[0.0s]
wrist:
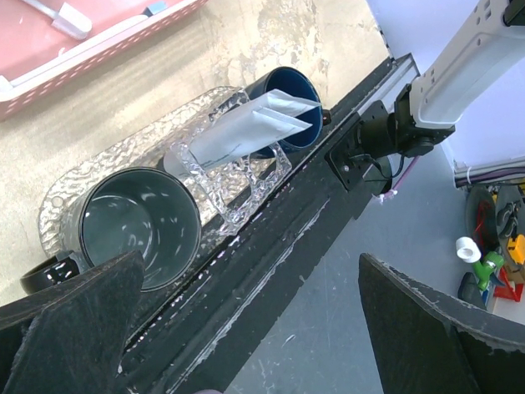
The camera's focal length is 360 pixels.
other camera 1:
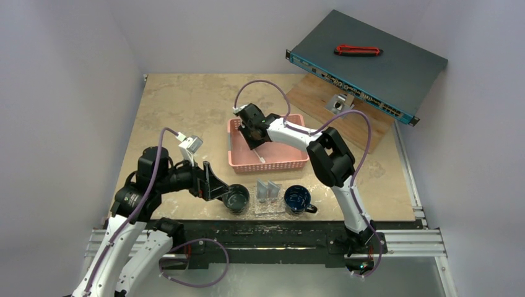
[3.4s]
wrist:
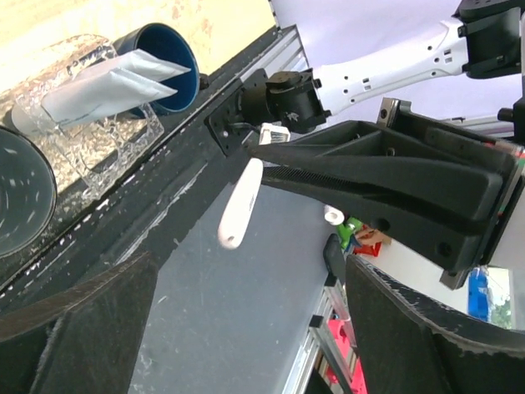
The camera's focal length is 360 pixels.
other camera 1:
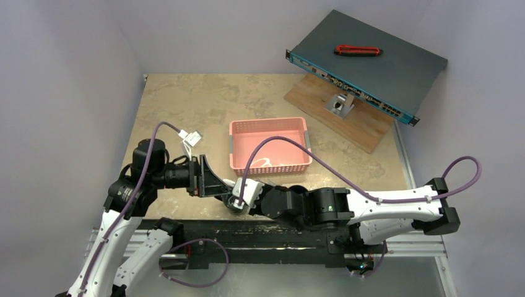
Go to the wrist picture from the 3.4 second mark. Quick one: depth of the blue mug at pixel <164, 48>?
Approx. 39.2 centimeters

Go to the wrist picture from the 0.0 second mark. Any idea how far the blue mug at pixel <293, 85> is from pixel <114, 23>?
Approx. 19.3 centimeters

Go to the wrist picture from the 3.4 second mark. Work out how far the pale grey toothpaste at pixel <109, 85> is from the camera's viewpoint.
Approx. 23.1 centimeters

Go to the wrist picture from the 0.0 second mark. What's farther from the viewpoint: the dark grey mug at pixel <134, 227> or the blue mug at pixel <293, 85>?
The blue mug

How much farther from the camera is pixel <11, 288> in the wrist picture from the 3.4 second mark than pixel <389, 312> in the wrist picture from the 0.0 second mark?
20.8 centimeters

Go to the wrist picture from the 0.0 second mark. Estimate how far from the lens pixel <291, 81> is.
Approx. 39.9 centimeters

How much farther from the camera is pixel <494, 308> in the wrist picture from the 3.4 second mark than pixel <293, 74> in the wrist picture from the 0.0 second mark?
234.1 centimeters

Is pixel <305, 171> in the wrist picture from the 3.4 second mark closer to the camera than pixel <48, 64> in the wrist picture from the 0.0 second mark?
Yes

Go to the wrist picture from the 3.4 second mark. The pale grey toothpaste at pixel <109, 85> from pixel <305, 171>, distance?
Approx. 13.8 centimeters

